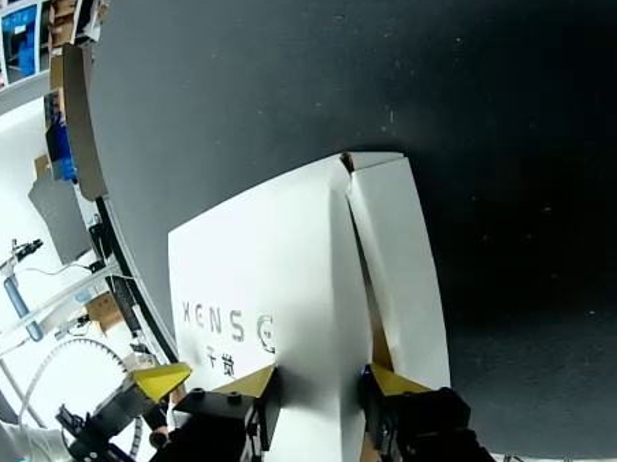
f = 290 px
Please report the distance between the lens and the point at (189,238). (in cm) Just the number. 17.6
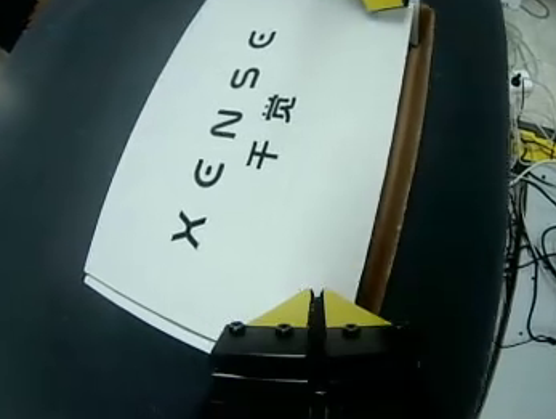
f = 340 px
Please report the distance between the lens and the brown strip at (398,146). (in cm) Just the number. 13.9
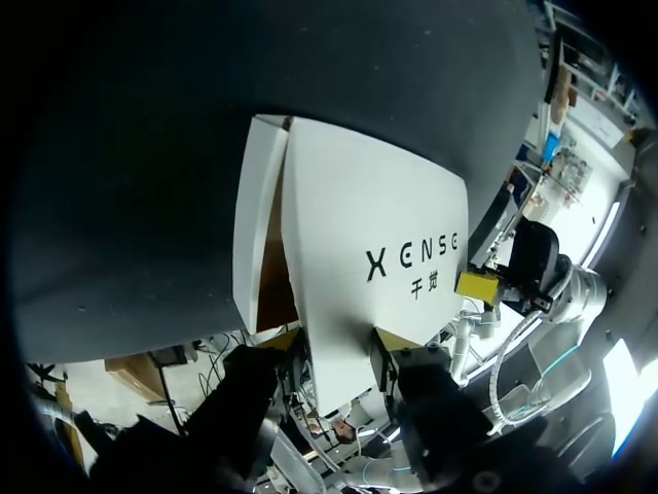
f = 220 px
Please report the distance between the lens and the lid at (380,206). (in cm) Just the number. 11.1
